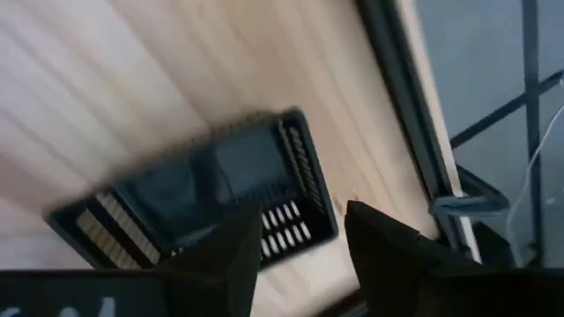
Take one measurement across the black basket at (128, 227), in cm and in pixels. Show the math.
Real size ~ 17.3 cm
Opposite edges: (92, 264), (320, 168)
Apparent size = sqrt((320 - 92)**2 + (264 - 168)**2) = 247 px
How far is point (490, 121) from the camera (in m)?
1.316
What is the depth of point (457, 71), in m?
1.148
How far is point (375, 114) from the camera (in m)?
0.264
